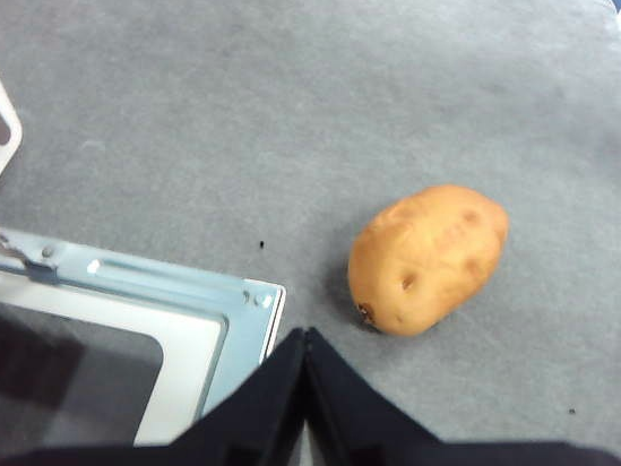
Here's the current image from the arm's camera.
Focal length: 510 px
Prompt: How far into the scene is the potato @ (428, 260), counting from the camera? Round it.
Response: 24 cm

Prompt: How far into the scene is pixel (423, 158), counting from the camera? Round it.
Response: 35 cm

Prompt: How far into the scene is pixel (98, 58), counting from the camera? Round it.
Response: 36 cm

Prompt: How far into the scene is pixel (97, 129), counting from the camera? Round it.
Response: 32 cm

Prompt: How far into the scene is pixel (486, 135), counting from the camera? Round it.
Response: 36 cm

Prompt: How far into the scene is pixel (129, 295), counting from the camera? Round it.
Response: 22 cm

